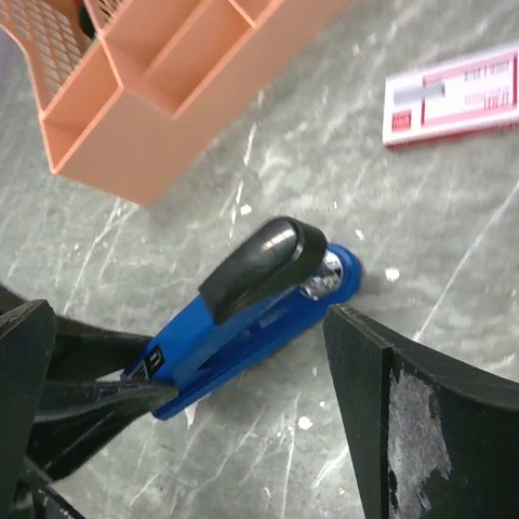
Query: how long the blue stapler is? Round it. Use a full sentence.
Result: The overall length of the blue stapler works out to 11cm.
Query: What is the depth value of the blue stapler? Round it. Use a full sentence.
Result: Measured from the camera, the blue stapler is 22cm away.
Query: Could you tell me how far apart the white-and-red box at (x=456, y=97) and the blue stapler at (x=288, y=275) really are? Round it. Use a full sentence.
Result: From the white-and-red box at (x=456, y=97) to the blue stapler at (x=288, y=275) it is 12cm.
